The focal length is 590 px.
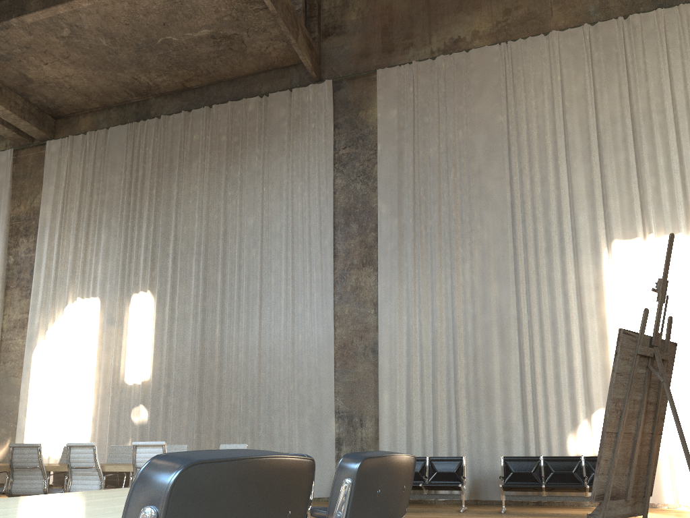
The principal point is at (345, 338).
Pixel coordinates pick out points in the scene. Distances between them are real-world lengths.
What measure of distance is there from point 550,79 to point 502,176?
2.05 meters

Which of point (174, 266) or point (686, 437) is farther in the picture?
point (174, 266)

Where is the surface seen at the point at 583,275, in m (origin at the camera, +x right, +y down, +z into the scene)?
(4.11, -1.09, 10.19)

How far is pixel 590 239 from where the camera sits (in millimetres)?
10318

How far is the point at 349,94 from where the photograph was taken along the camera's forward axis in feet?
41.2

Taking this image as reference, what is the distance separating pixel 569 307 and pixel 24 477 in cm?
855

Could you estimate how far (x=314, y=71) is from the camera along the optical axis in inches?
493

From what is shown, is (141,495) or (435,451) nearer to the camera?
(141,495)

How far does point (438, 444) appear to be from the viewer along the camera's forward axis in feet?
34.2

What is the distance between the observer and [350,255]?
39.0 ft

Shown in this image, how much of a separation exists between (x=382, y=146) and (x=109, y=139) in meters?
6.93

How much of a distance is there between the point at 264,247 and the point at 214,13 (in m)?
4.60

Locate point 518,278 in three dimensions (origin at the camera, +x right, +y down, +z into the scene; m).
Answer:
(3.08, -1.08, 10.53)

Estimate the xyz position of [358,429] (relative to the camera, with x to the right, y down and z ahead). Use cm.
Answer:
(25, 170, 1120)

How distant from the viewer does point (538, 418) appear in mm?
9996

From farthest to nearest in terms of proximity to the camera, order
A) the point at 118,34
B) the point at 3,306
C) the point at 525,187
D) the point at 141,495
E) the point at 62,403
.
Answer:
the point at 3,306
the point at 62,403
the point at 118,34
the point at 525,187
the point at 141,495

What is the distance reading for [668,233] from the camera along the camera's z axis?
32.5 ft

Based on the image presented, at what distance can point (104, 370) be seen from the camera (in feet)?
43.0

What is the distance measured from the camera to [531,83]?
1113 cm

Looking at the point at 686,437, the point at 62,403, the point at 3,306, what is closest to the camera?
the point at 686,437

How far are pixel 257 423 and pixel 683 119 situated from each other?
940 cm

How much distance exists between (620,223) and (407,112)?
464 centimetres
